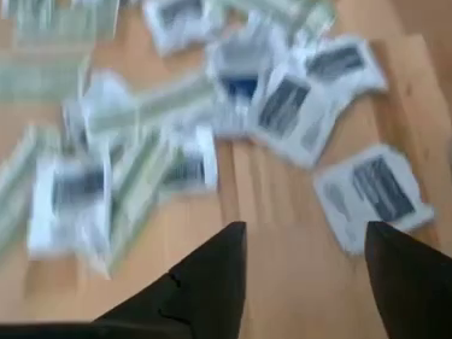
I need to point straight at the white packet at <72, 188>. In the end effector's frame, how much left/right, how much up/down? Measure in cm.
left 13.0 and down 3.6
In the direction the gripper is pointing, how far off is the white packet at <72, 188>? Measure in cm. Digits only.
11.4
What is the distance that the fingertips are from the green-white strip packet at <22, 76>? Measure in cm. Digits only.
25.5
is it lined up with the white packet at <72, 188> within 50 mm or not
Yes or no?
no
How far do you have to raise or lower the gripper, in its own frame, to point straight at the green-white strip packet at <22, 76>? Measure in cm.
up 2.2
